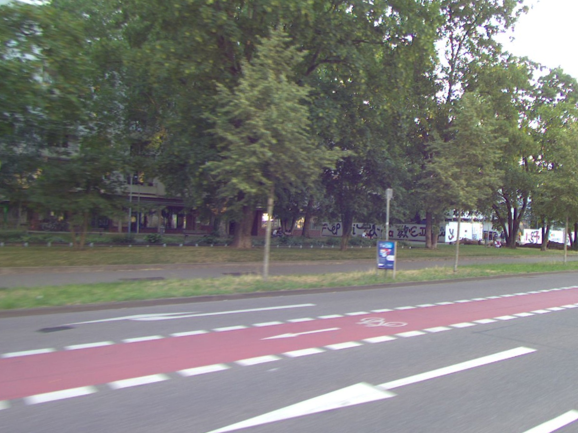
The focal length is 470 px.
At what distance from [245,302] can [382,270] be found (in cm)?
766

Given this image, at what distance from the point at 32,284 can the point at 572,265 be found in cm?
2221

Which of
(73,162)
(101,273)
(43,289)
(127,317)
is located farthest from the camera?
(73,162)

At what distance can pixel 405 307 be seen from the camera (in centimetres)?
983

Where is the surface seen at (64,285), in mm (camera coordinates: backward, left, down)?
(-11856, 5402, 1609)

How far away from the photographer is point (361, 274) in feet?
52.2

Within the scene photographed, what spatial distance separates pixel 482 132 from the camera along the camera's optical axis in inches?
697

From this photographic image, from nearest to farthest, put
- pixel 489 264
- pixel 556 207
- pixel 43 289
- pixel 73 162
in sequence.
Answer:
pixel 43 289 < pixel 73 162 < pixel 489 264 < pixel 556 207

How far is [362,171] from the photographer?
2331cm

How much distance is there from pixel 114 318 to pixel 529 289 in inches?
447

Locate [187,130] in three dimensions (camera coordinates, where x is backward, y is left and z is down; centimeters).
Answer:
(-1706, 354, -288)

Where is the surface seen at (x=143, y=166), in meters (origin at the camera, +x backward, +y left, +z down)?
(-19.72, 5.83, -1.93)

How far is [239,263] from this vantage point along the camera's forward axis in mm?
17768

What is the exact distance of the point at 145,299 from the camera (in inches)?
397

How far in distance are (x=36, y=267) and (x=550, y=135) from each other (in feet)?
114

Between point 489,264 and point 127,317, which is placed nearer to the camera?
point 127,317

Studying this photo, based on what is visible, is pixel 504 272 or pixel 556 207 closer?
pixel 504 272

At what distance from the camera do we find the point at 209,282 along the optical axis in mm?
13293

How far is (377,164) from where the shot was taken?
22.5 metres

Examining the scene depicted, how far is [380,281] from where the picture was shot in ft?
46.7

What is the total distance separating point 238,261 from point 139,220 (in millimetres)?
39910

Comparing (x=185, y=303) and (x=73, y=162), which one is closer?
(x=185, y=303)

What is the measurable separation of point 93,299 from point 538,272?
17.3m
